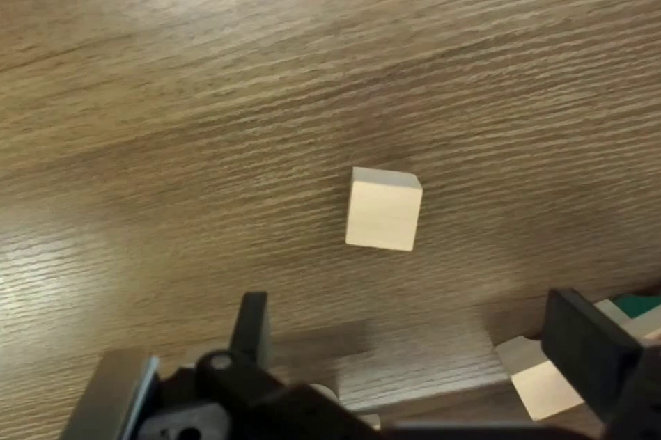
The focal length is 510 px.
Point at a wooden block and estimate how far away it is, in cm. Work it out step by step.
Position in the image: (384, 216)
Edges: (380, 248), (388, 170)
Span in the image = √((388 − 380)² + (248 − 170)²) = 78 px
Real span ≈ 3.6 cm
Distance = focal length × real span / span in the image = 510 × 3.6 / 78 = 23.5 cm
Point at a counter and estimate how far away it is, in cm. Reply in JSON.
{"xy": [168, 174], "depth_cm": 25.7}
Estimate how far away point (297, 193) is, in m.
0.26
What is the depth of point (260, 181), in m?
0.26
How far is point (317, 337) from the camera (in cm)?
28.1
